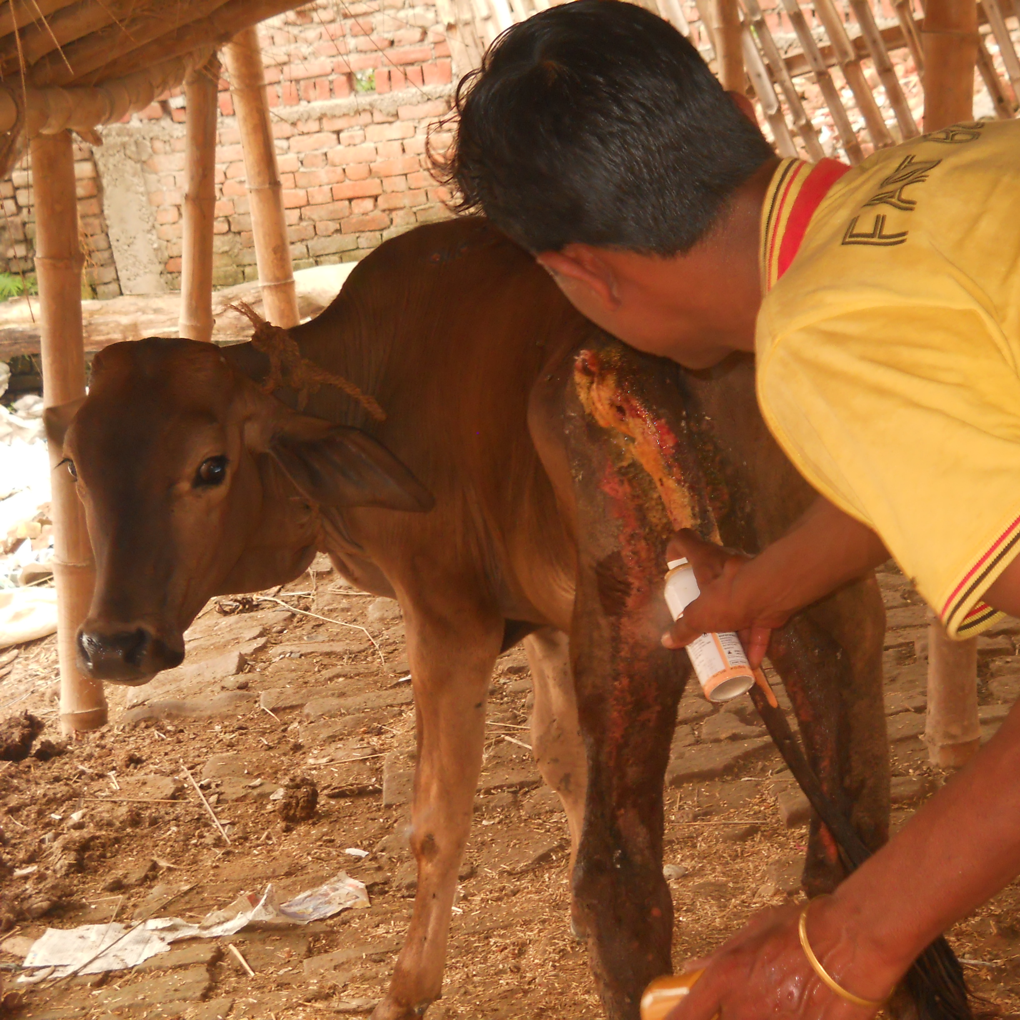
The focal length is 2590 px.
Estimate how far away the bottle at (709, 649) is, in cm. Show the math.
Edge pixels: (677, 559), (734, 697)
True size ≈ 12.5 cm
Size in the image = √((734 − 677)² + (697 − 559)²) = 149 px
Distance = focal length × true size ÷ size in the image = 2590 × 12.5 ÷ 149 = 217.3 cm
